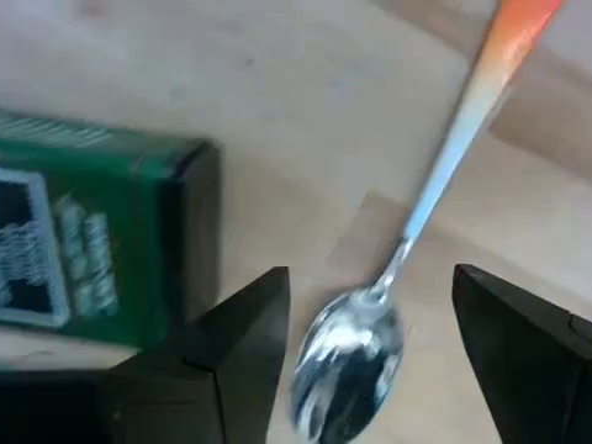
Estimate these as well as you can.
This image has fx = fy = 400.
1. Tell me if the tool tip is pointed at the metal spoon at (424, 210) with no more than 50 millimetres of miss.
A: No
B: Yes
B: Yes
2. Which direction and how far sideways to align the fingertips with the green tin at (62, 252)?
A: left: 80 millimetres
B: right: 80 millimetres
A: left: 80 millimetres
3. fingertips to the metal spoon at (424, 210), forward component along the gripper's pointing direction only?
18 millimetres
